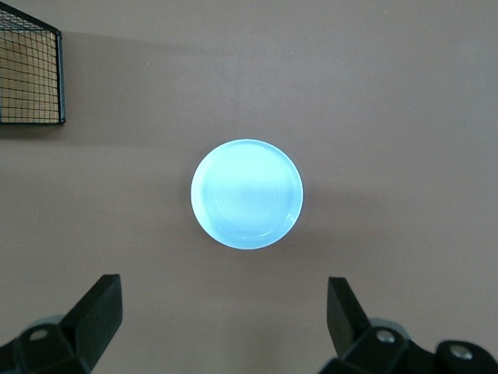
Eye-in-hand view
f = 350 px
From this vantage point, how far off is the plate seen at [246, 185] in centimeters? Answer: 59.4 cm
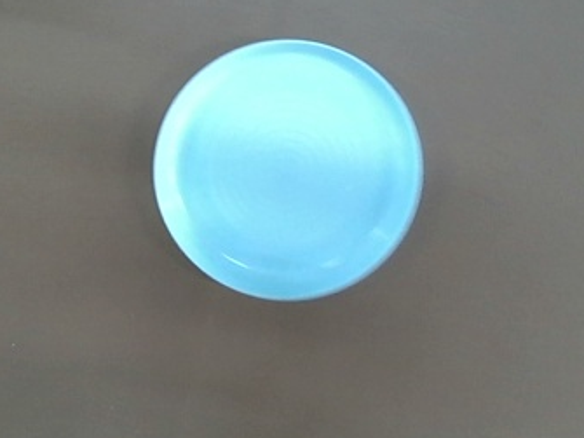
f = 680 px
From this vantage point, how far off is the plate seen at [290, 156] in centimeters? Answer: 48.2 cm
